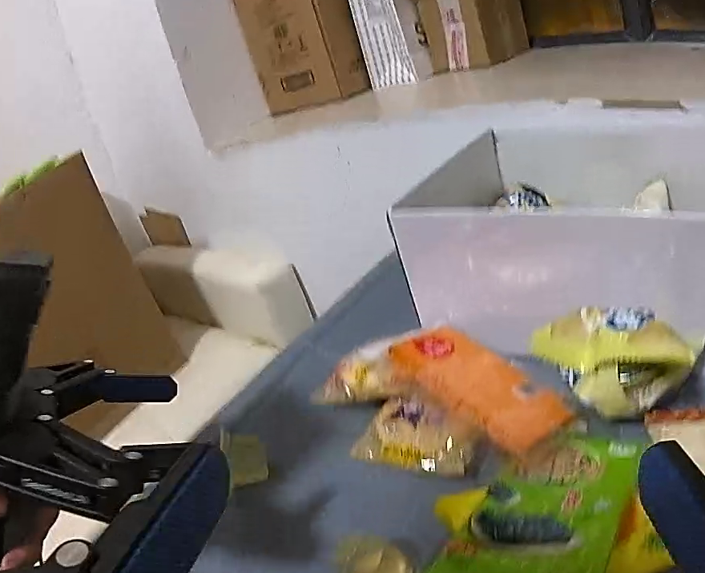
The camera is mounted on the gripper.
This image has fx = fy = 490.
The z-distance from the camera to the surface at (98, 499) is 0.179 meters.
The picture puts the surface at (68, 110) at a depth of 1.208 meters.
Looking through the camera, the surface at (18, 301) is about 0.185 meters away.
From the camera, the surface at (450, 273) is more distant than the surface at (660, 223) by 0.114 meters.
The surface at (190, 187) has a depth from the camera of 1.083 meters.
